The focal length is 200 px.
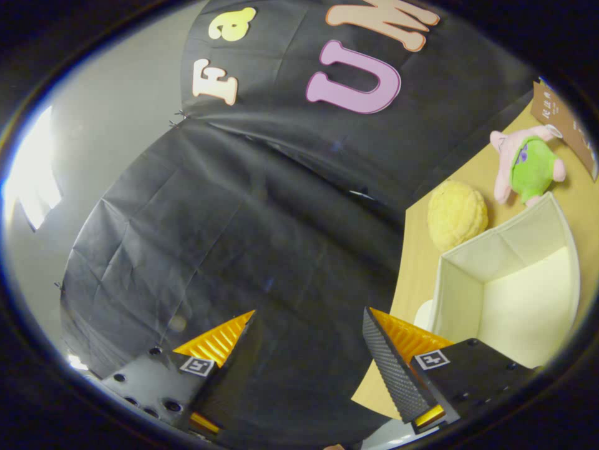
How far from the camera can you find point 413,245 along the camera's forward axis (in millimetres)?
556

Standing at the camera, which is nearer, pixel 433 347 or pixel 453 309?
pixel 433 347

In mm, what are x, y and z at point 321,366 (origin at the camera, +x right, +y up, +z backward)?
(63, -532, -518)

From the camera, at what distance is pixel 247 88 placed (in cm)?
73.3

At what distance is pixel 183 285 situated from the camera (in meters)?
0.55

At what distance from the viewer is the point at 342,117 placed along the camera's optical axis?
696 millimetres

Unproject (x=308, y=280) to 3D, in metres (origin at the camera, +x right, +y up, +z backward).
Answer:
(0.029, -0.216, -0.667)

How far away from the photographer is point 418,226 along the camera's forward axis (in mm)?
575

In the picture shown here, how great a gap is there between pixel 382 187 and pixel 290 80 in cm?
67.7

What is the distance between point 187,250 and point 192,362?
2.109ft

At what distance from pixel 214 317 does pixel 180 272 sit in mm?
201

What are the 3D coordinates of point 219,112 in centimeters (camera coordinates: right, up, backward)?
(-46.2, 72.5, -92.8)

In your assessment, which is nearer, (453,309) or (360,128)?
(453,309)

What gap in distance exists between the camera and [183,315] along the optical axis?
1.656 feet

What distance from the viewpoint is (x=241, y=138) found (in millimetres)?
932

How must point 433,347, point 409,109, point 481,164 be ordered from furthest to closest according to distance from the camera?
point 409,109
point 481,164
point 433,347

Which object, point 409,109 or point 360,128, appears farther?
point 360,128

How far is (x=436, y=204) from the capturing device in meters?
0.40

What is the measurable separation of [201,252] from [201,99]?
102.1cm

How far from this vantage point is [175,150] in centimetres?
83.9

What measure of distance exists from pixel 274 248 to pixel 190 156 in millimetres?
655

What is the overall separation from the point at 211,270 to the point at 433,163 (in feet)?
3.03

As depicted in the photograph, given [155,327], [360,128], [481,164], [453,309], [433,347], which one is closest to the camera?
[433,347]
